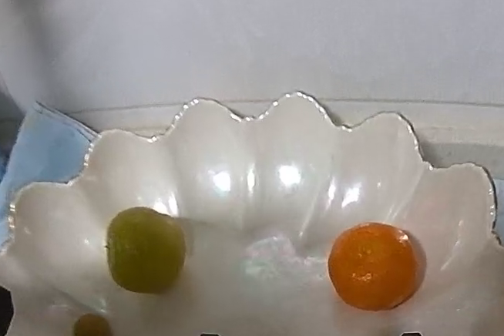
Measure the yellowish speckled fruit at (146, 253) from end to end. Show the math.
True size ≈ 4.7 cm
Opposite edges: (146, 207), (146, 293)
Apparent size = 293 − 207 = 86 px
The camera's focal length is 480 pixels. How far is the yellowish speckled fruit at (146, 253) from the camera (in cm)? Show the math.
Distance from the camera = focal length × true size / apparent size = 480 × 4.7 / 86 = 26.2 cm
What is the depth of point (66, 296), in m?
0.25
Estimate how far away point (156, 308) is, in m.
0.26
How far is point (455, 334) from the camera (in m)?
0.20
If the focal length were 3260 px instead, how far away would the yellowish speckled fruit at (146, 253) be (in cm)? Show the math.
Distance from the camera = focal length × true size / apparent size = 3260 × 4.7 / 86 = 178.2 cm
